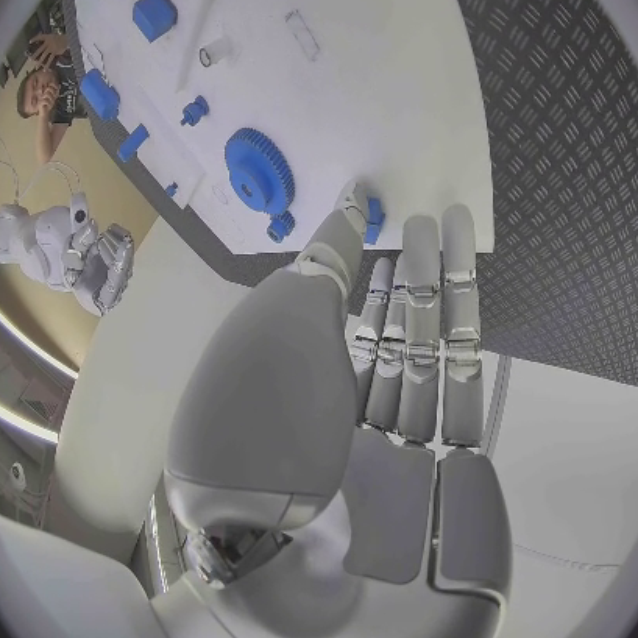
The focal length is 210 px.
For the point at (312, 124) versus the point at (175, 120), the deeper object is the point at (175, 120).
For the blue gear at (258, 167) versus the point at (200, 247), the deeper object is the point at (200, 247).
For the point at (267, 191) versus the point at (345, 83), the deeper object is the point at (267, 191).
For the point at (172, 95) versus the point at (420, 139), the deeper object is the point at (172, 95).
